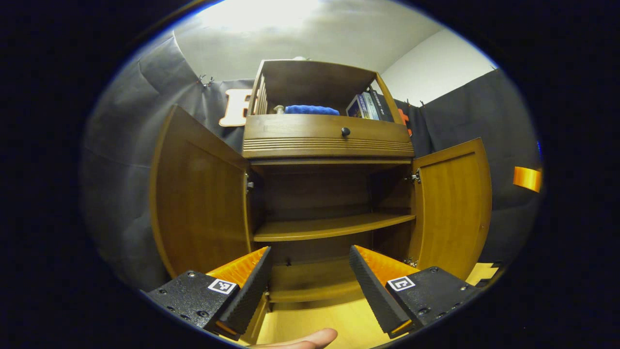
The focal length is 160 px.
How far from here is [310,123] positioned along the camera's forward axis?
1.281 feet

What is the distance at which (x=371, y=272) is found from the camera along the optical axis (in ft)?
0.28

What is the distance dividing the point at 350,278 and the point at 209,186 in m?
0.60

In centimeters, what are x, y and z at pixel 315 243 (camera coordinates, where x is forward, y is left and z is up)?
(67.9, -3.3, -35.8)

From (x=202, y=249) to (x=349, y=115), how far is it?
2.639 feet

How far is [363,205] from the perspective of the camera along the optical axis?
0.71m

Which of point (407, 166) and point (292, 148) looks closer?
point (292, 148)

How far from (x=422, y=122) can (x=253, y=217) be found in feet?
4.59

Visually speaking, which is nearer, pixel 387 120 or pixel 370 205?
pixel 387 120

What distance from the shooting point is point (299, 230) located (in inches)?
16.57

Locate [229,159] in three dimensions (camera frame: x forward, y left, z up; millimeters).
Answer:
(265, 150, 37)

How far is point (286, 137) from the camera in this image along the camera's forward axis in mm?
373

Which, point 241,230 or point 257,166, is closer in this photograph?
point 241,230

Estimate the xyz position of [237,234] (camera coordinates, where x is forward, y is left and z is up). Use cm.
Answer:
(26.7, 14.3, -13.1)

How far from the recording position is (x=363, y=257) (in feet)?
0.37

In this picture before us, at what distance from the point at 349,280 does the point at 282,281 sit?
263mm

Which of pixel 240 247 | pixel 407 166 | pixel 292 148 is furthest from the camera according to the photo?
pixel 407 166

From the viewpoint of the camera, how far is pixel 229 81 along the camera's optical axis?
0.72 metres

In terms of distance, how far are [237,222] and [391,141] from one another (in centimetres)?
48.4

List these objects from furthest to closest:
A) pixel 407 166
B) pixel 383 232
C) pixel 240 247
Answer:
1. pixel 383 232
2. pixel 407 166
3. pixel 240 247

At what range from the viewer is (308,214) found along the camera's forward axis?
2.249 ft

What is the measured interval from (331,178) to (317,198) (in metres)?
0.13

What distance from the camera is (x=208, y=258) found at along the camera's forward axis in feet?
0.50
